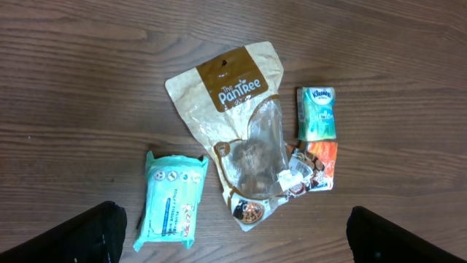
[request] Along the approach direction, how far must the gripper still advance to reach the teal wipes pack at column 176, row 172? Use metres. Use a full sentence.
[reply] Measured along the approach axis, the fingertips are short of the teal wipes pack at column 176, row 172 by 0.170 metres.
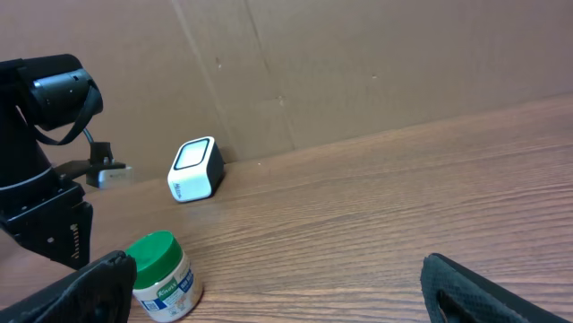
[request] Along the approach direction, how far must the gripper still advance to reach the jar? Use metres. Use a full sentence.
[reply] Measured along the approach axis, the fingertips are short of the jar by 0.151 metres.
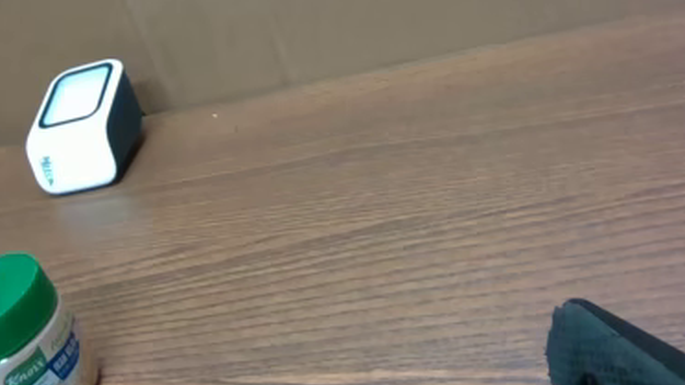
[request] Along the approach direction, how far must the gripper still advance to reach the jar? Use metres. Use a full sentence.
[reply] Measured along the approach axis, the fingertips are short of the jar by 0.150 metres.
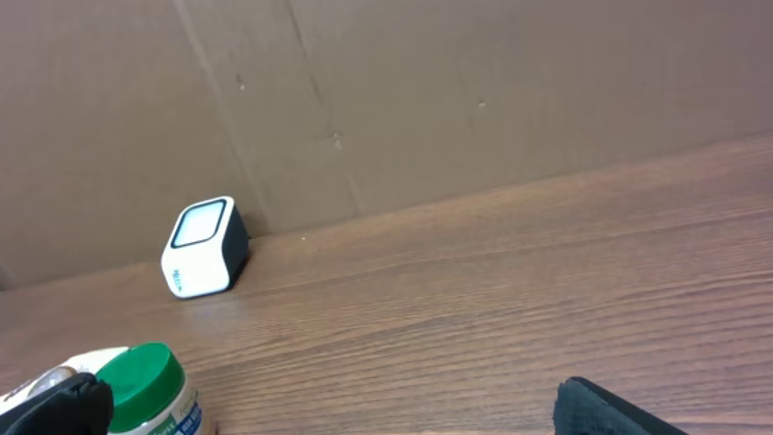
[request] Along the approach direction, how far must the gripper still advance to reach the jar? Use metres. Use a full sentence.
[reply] Measured along the approach axis, the fingertips are short of the jar by 0.150 metres.
